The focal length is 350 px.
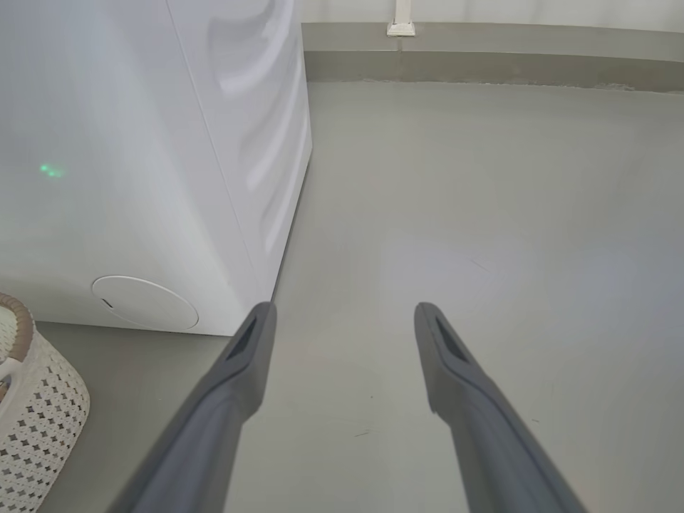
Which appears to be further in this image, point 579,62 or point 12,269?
point 579,62

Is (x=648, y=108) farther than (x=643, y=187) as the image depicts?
Yes

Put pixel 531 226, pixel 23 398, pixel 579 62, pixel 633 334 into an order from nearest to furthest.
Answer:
1. pixel 23 398
2. pixel 633 334
3. pixel 531 226
4. pixel 579 62

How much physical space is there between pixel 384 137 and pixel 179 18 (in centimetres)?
54.7

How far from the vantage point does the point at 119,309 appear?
1.218 feet

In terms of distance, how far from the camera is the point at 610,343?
401 mm

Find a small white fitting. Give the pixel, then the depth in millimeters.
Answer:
(400, 28), 856 millimeters

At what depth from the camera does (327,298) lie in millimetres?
455

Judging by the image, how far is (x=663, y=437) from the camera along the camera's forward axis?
1.095 feet

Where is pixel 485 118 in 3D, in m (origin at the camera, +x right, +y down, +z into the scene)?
(0.297, -0.287, 0.745)

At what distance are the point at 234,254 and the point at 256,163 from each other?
0.331 ft

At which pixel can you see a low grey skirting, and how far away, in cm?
[519, 60], 81.7 cm

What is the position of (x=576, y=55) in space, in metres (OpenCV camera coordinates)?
(0.523, -0.449, 0.791)

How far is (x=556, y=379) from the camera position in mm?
377

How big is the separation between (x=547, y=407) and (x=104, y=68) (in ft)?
1.471

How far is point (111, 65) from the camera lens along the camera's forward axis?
17.1 centimetres

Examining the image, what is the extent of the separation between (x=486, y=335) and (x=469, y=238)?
15.7 centimetres

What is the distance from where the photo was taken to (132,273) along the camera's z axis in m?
0.315

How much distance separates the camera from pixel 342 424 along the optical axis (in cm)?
35.5
